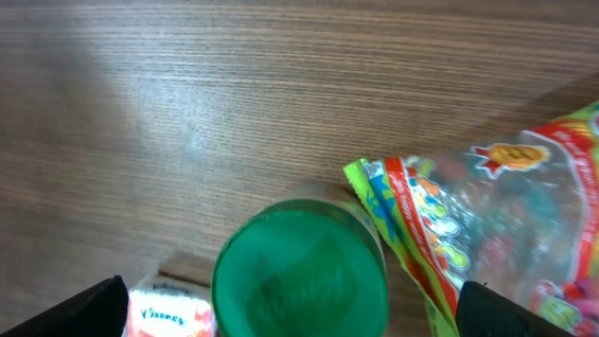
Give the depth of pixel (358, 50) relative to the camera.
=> roughly 19.8 centimetres
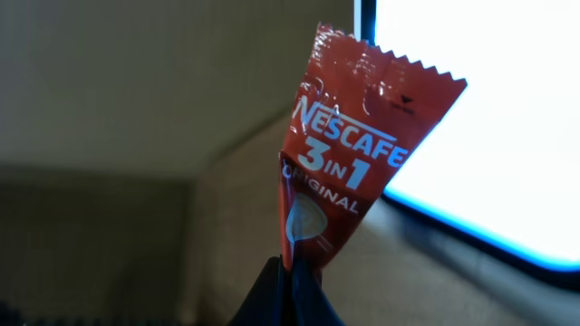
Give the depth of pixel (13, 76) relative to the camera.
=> roughly 28.1 centimetres
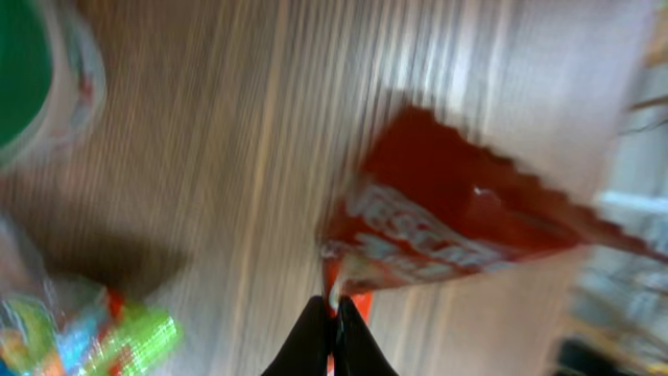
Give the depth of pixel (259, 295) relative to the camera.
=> roughly 18.0 centimetres
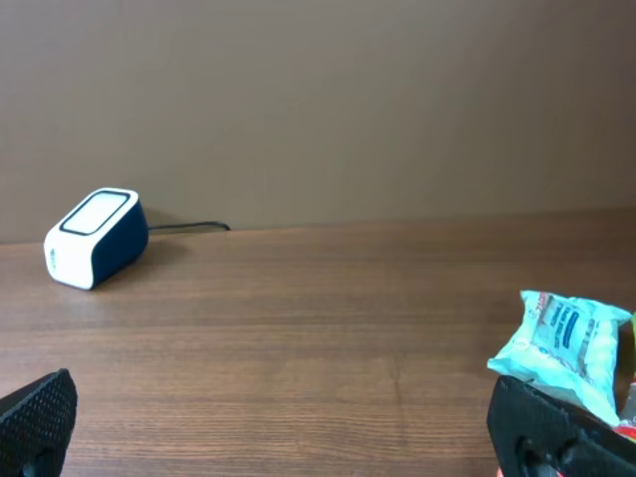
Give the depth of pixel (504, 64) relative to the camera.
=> roughly 54.2 centimetres
